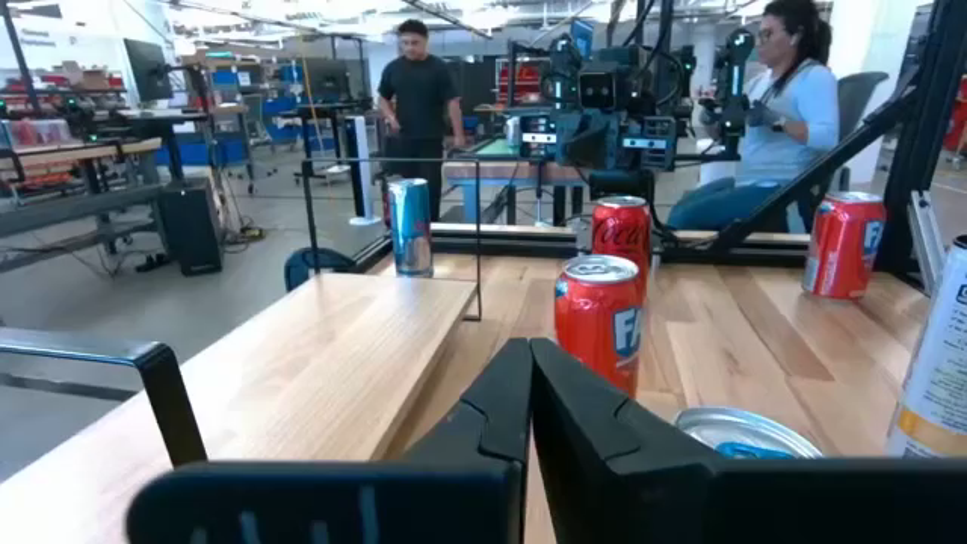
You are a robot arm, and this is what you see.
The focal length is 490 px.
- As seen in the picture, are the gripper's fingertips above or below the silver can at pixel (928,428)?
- above
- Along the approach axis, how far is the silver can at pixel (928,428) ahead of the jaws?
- 0.146 m
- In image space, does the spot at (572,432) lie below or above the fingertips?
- below
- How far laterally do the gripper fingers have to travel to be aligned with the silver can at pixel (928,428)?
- right 0.253 m
